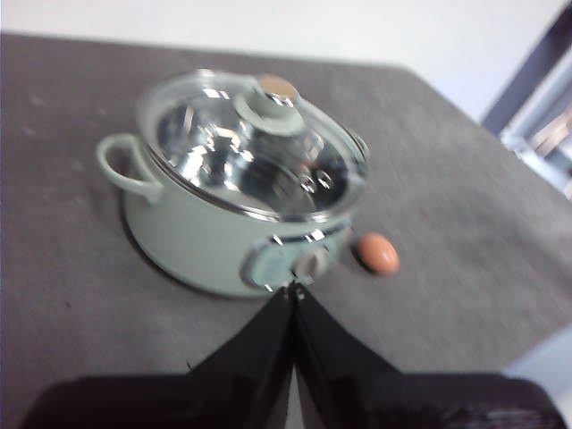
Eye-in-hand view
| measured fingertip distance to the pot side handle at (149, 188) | 10 inches |
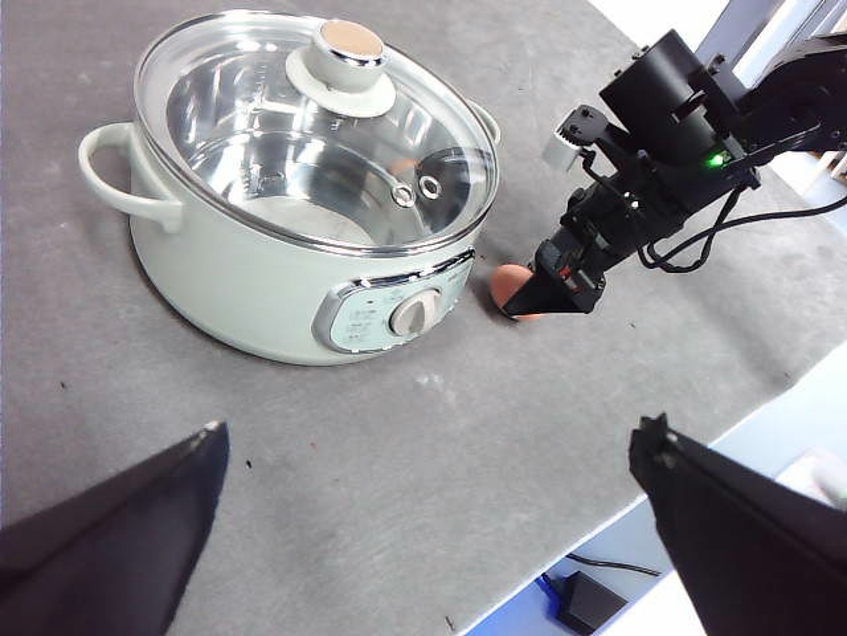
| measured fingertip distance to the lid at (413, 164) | 15 inches |
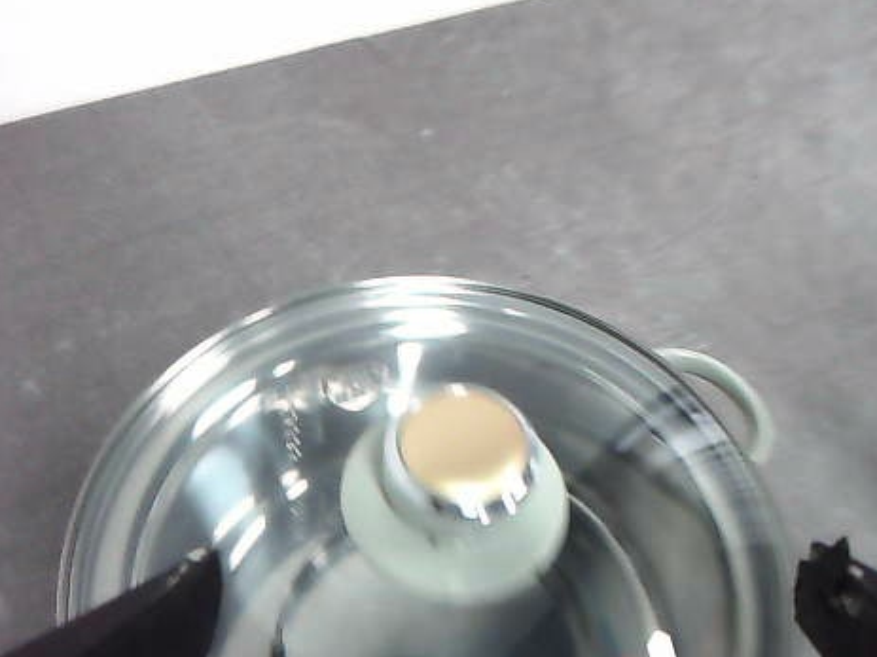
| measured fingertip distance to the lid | 10 inches |
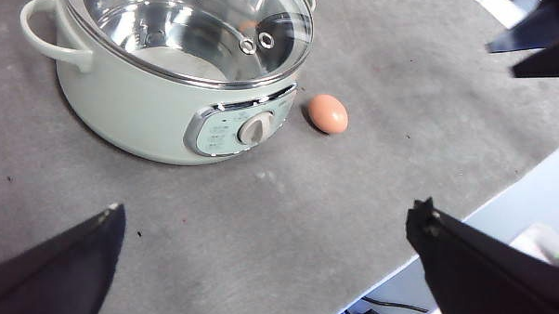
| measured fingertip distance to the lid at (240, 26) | 16 inches |
